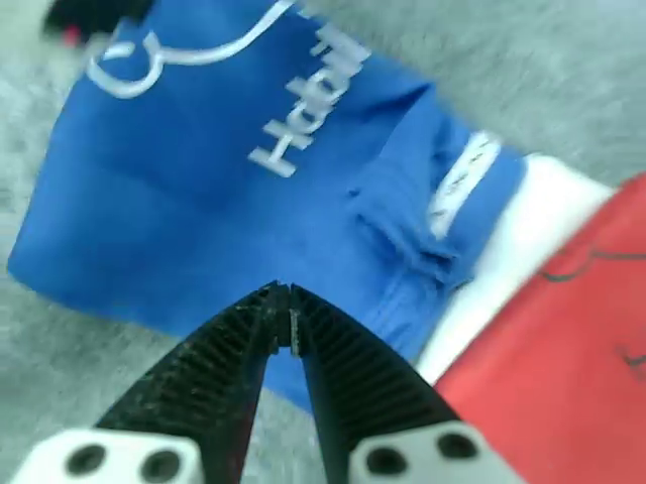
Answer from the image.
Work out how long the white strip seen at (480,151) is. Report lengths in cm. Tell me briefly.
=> Best guess, 4.6 centimetres.
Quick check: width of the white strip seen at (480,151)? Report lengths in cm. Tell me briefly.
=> Best guess: 1.2 centimetres.
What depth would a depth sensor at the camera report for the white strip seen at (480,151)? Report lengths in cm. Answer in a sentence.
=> That's 19.3 centimetres.
